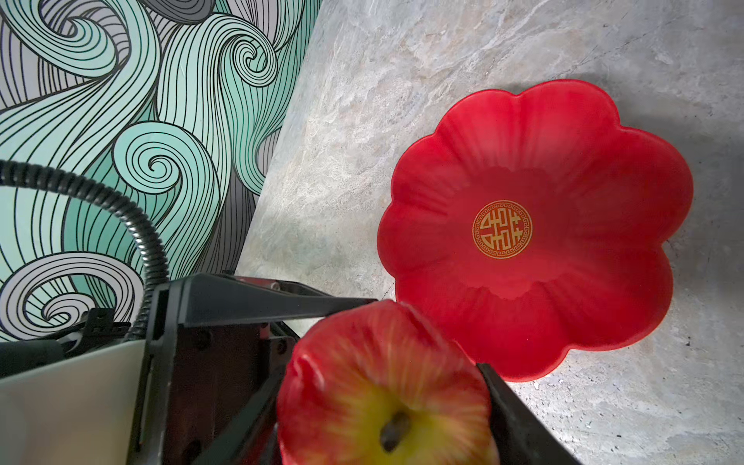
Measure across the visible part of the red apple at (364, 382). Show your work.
Actual size ≈ 5.7 cm
Edges: (283, 382), (485, 382)
Size in pixels = 485 - 283 = 202 px
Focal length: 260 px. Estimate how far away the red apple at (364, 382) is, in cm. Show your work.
Distance = focal length * actual size / size in pixels = 260 * 5.7 / 202 = 7.3 cm
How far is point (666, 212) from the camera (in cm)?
17.7
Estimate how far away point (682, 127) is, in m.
0.21
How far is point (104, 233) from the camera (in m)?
0.50
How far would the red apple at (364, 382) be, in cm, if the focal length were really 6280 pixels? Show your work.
Distance = focal length * actual size / size in pixels = 6280 * 5.7 / 202 = 177.2 cm
